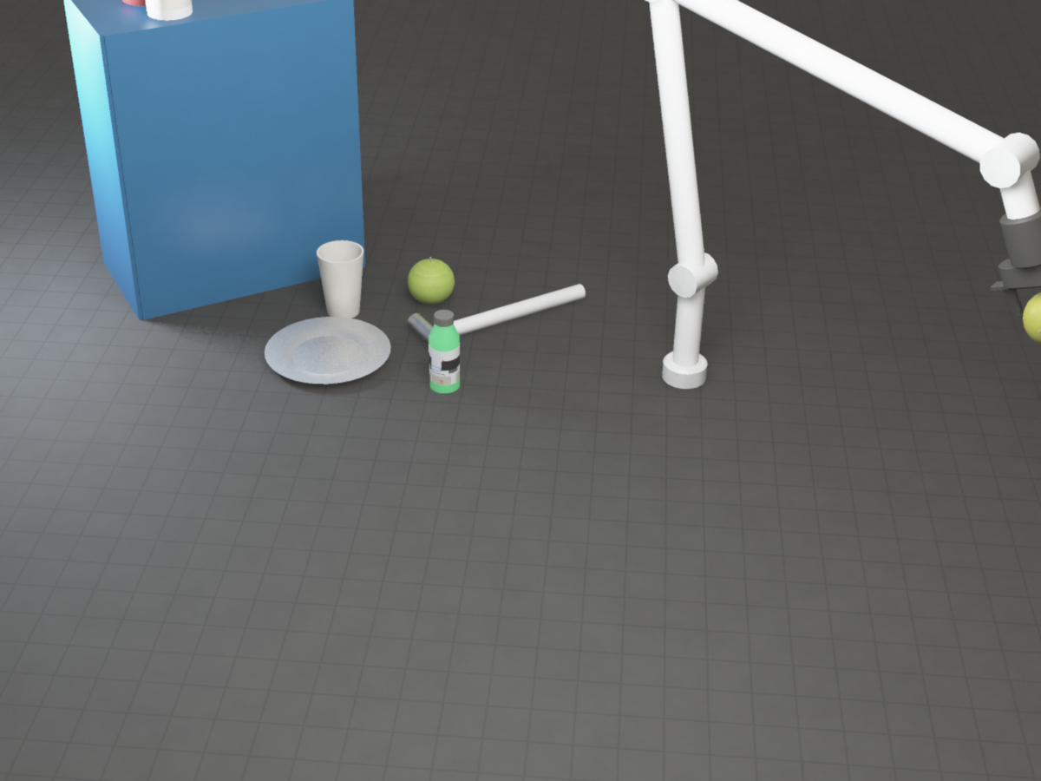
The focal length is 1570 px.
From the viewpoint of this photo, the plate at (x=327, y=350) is 2.5 metres away.
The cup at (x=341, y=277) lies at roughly 2.5 metres from the camera.
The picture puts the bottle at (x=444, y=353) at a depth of 2.4 metres.
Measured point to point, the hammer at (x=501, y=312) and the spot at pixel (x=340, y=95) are 0.4 metres apart.
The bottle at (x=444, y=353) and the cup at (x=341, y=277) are 0.3 metres apart.
